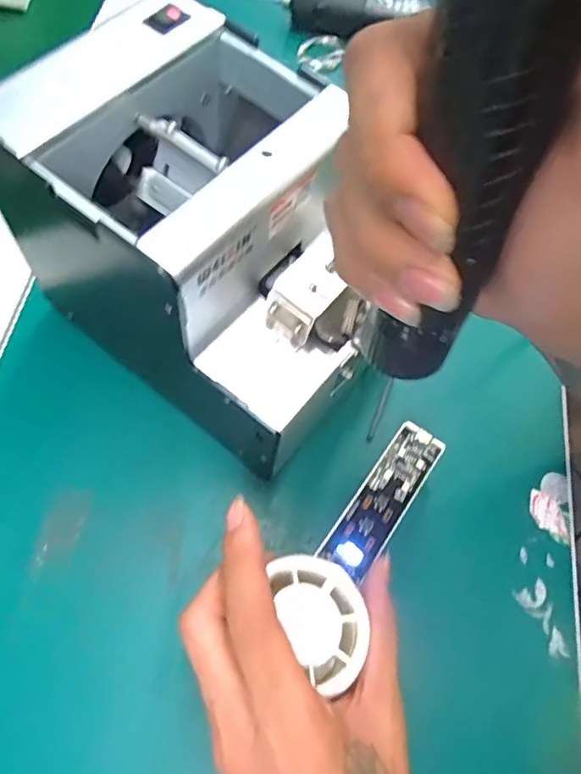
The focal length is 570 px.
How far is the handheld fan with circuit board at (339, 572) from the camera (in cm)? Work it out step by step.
Edge pixels: (413, 422), (313, 687)
Physical size ≈ 13.6 cm
Size in pixels = √((413 − 313)² + (687 − 422)²) = 283 px
Distance = focal length × physical size / size in pixels = 570 × 13.6 / 283 = 27.4 cm
